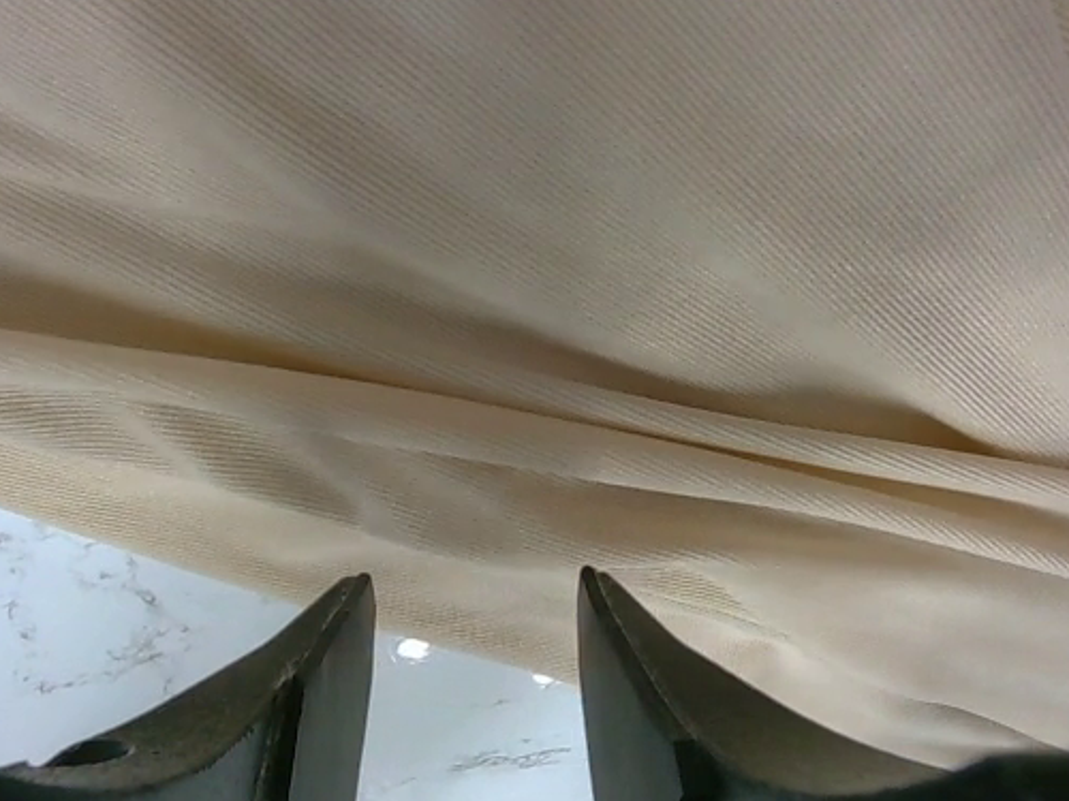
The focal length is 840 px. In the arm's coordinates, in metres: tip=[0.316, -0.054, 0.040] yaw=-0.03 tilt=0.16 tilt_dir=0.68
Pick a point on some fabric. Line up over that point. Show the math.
Fabric: at (717, 287)
Where the gripper would land: (456, 494)
Offset right in the image ≈ 0.044 m
Offset up in the image ≈ 0.044 m
Image right, in the arm's axes = (cos(yaw), sin(yaw)) = (cos(-0.03), sin(-0.03)) = (1.000, -0.030)
Image up, in the arm's axes = (-sin(yaw), cos(yaw)) = (0.030, 1.000)
Move = offset right × image right + offset up × image up = 0.044 × (1.000, -0.030) + 0.044 × (0.030, 1.000) = (0.045, 0.043) m
Goal = tip + move = (0.316, -0.054) + (0.045, 0.043) = (0.361, -0.011) m
Length of the move = √(0.045² + 0.043²) = 0.062 m
Lined up before moving (within 0.02 m)? 0.062 ≥ 0.02, so no
